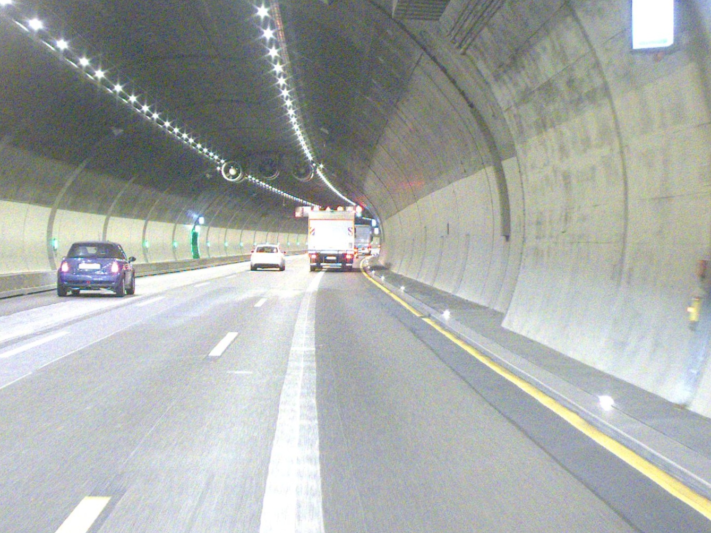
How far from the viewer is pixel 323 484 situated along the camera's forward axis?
11410mm

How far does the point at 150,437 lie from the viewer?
13926 mm

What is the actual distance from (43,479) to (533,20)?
44.2 ft

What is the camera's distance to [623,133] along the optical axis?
67.9 feet

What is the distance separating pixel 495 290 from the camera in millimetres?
40218

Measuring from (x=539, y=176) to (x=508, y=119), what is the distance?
18.7ft

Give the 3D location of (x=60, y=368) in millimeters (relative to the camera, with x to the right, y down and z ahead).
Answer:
(-3347, 1157, 20642)

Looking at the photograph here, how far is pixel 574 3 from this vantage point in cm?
2042

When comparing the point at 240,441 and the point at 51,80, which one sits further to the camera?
the point at 51,80

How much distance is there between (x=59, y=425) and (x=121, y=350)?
940 centimetres

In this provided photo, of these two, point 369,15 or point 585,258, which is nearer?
point 585,258

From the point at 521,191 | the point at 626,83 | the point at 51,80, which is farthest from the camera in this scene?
the point at 51,80

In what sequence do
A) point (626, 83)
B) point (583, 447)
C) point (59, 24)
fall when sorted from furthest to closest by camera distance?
point (59, 24) > point (626, 83) > point (583, 447)

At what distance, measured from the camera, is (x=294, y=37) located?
174 feet

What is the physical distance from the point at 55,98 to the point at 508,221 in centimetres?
2819

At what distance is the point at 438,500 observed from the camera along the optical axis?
10710 mm

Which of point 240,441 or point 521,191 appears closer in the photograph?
point 240,441

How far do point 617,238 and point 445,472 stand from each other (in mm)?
10012

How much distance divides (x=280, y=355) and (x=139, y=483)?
1241 centimetres

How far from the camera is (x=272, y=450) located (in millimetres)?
13114

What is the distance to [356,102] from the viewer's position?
67.0 metres

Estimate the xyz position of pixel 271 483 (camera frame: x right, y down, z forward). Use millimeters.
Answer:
(-525, 1356, 11424)

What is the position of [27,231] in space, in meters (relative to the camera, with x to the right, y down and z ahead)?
(-13.73, -1.44, 75.94)
